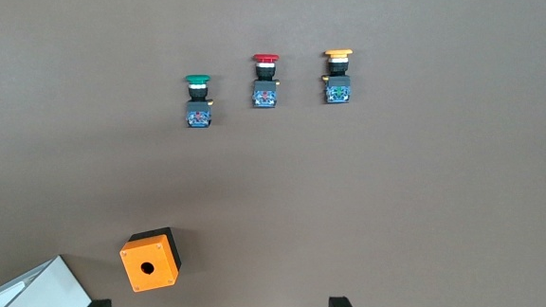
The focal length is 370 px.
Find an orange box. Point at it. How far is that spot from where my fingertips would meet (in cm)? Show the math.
Where the fingertips would meet: pixel (220, 304), depth: about 16.4 cm
Orange box: pixel (149, 255), depth: about 58.5 cm
Forward = object depth - fingertip depth = 58.5 - 16.4 = 42.1 cm
Right of the fingertips: about -14.2 cm
Down from the fingertips: about 7.5 cm
Distance = sqrt(forward^2 + right^2 + down^2) = sqrt(42.1^2 + (-14.2)^2 + 7.5^2) = 45.1 cm
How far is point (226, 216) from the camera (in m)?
0.631
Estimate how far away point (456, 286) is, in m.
0.656
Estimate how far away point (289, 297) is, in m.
0.670
